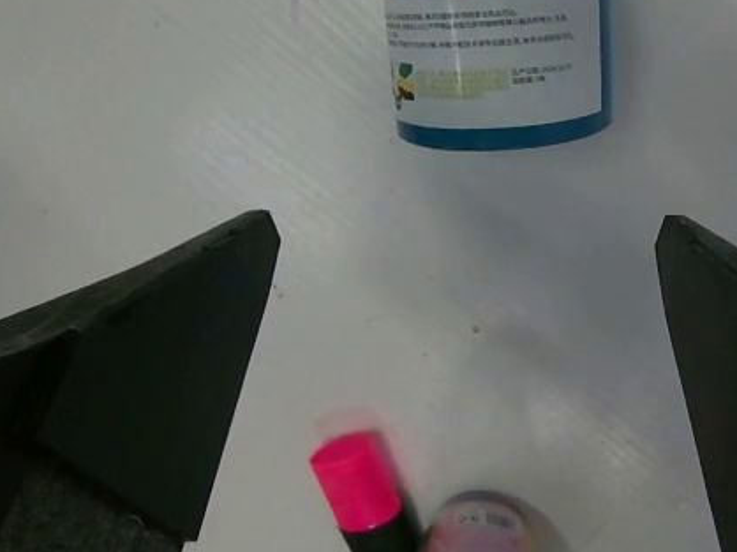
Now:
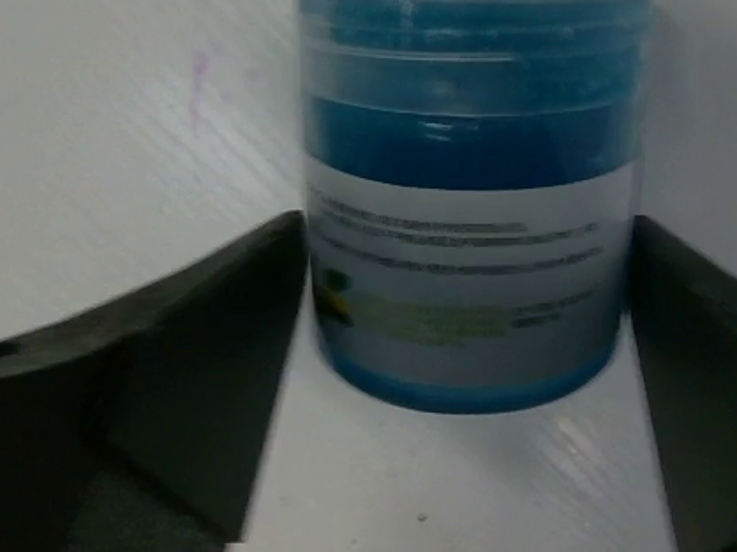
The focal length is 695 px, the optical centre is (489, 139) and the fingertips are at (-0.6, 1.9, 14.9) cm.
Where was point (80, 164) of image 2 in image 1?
[217, 54]
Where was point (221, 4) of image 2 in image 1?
out of view
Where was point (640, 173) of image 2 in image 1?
[604, 3]
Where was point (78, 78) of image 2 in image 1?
out of view
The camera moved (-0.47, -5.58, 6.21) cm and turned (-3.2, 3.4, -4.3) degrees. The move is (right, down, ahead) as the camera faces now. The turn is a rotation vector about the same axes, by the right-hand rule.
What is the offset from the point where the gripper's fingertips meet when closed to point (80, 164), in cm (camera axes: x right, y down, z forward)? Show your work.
Match in image 1: (217, 54)
Lens distortion: small
With the camera's turn undone = (217, 54) rotated by (3.2, -3.4, 4.3) degrees = (174, -11)
Shift in y = -11 - 164 = -175 px
Pixels from centre = -11 - 139 = -150 px
Depth = (focal length * move down - pixels from centre * move ahead) / shift = (695 * (-5.58) - (-150) * 6.21) / (-175) = (-3878.1 - (-931.5)) / (-175) = -2946.6 / (-175) = 16.8 cm
Right of the camera ≈ -10.0 cm
Down from the camera ≈ 0.6 cm
Offset = (right, down, depth) - fingertips = (-10.0, 0.6, 16.8) - (-0.6, 1.9, 14.9) = (-9.4, -1.3, 1.9) cm
Between the fingers? no
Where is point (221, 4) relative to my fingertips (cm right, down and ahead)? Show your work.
Match in image 1: out of view, so can't triangulate
Depth by eye ≈ 15.8 cm
Right of the camera = (x - centre x) * depth / focal length = (221 - 489) * 15.8 / 695 = -6.1 cm
Down from the camera = (y - centre y) * depth / focal length = (4 - 139) * 15.8 / 695 = -3.1 cm
Offset = (right, down, depth) - fingertips = (-6.1, -3.1, 15.8) - (-0.6, 1.9, 14.9) = (-5.5, -5.0, 0.9) cm
Between the fingers? no
